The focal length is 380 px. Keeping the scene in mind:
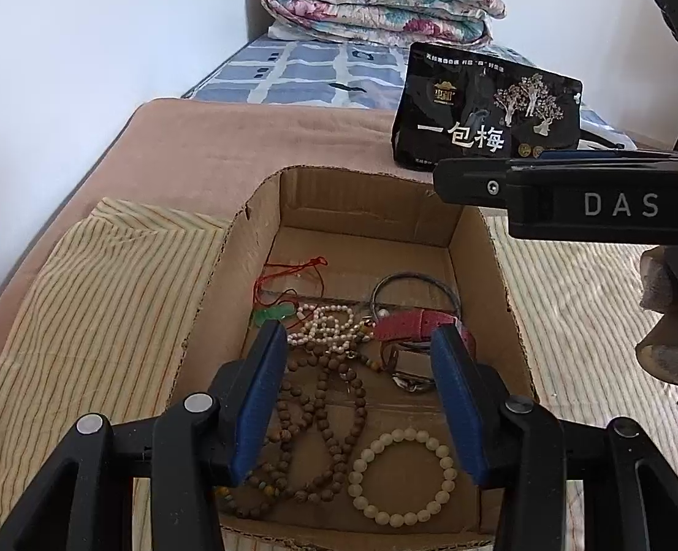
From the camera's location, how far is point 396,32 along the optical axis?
96.1 cm

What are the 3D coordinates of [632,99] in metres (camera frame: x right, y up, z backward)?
(1.581, 0.900, -1.408)

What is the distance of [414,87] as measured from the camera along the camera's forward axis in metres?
0.381

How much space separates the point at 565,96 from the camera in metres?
0.374

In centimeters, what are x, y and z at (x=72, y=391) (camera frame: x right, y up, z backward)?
(-18.5, -8.6, -20.7)

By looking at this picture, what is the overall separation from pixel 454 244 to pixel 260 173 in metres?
0.224

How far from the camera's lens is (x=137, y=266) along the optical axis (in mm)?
286

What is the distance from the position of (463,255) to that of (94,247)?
1.073 feet

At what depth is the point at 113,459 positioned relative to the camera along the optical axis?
0.220 ft

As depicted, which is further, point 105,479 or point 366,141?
point 366,141

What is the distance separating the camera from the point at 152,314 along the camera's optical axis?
25.7cm

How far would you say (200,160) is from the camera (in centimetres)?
41.9

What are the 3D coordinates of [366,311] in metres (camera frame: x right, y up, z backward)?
(0.020, -0.027, -0.276)

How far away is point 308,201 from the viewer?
1.048 feet

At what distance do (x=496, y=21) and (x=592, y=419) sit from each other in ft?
5.476

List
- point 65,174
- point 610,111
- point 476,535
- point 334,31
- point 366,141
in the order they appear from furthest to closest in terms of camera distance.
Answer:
point 610,111
point 334,31
point 366,141
point 65,174
point 476,535

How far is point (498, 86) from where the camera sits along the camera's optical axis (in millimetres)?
377

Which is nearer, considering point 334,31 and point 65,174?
point 65,174

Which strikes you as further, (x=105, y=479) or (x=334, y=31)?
(x=334, y=31)

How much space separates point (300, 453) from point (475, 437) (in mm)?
150

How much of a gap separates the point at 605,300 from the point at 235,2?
3.417ft

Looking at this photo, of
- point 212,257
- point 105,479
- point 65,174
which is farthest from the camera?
point 65,174

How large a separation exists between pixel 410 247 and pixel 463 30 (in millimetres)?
1002
